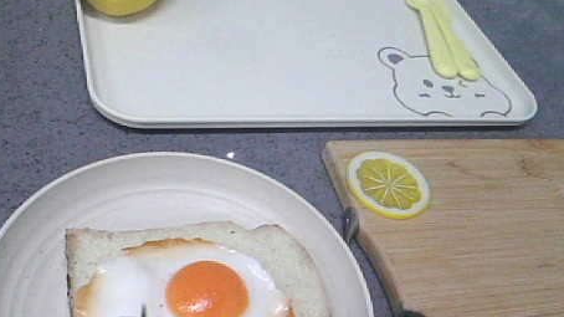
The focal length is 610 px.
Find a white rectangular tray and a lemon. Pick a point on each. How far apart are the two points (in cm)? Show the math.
White rectangular tray: at (283, 34), depth ~ 53.2 cm
Lemon: at (385, 183), depth ~ 40.9 cm
Gap in the image plane ~ 15.0 cm
Depth gap = 53.2 - 40.9 = 12.3 cm
Distance = sqrt(gap in the image plane**2 + depth gap**2) = sqrt(15.0**2 + 12.3**2) = 19.4 cm
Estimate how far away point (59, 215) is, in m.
0.33
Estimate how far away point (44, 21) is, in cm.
46.4
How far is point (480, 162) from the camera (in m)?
0.46
